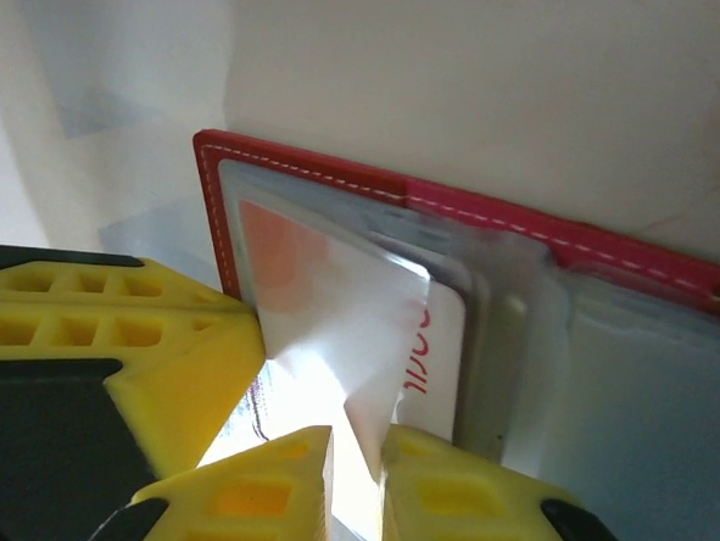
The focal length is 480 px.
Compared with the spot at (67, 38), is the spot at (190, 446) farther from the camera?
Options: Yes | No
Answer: No
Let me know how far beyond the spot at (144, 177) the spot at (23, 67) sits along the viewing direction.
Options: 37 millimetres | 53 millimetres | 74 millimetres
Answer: 37 millimetres
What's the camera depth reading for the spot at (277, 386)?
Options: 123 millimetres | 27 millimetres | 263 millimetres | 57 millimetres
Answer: 123 millimetres
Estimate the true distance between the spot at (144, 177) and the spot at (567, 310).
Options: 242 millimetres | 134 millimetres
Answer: 134 millimetres
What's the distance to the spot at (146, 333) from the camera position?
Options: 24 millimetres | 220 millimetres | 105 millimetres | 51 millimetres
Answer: 105 millimetres
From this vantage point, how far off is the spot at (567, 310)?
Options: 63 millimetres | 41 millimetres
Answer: 63 millimetres
